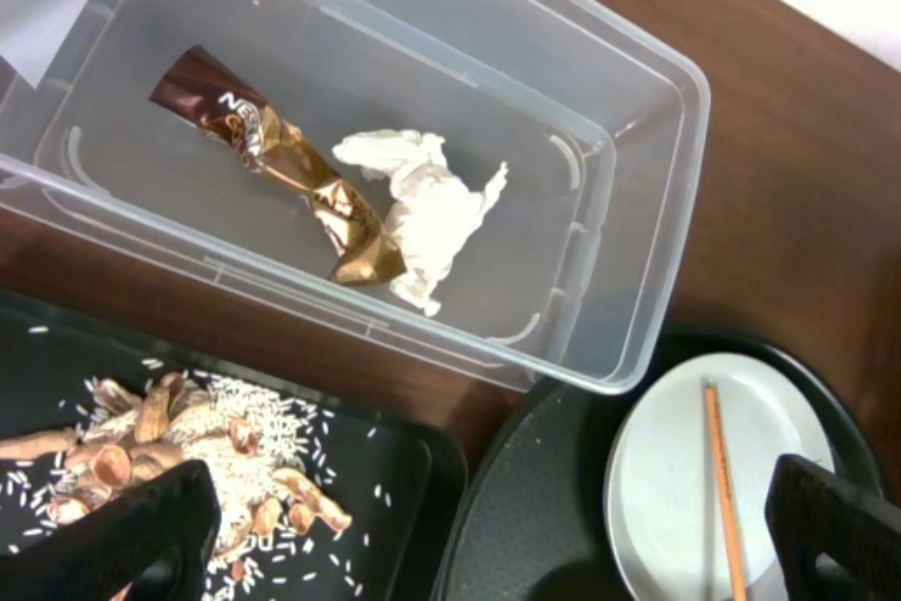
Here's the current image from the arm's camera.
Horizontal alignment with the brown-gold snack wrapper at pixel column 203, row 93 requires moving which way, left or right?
left
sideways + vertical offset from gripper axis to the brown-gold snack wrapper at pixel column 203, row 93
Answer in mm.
left by 143 / up by 36
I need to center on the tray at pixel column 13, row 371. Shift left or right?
left
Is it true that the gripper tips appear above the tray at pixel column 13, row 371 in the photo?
no
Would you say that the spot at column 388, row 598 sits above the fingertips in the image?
no
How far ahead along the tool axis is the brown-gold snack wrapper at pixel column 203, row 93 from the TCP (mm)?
218
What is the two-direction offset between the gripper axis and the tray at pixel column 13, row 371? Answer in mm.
left by 229 / down by 80
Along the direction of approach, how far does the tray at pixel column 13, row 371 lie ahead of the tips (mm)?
150
